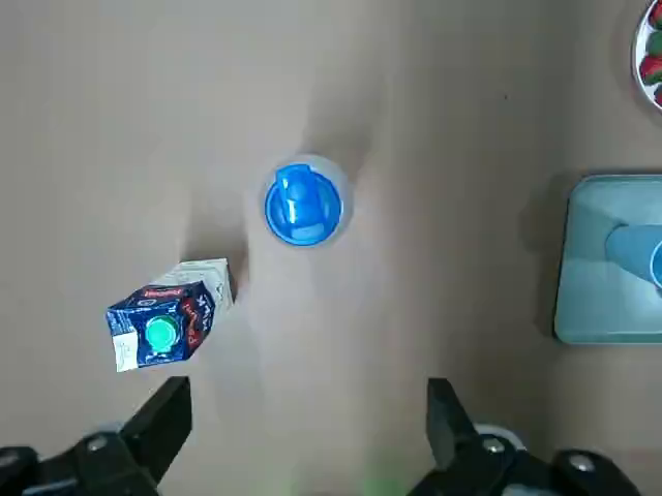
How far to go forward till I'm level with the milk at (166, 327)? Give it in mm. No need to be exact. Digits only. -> 237
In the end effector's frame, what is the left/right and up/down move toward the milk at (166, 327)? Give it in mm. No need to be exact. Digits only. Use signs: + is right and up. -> -163, -54
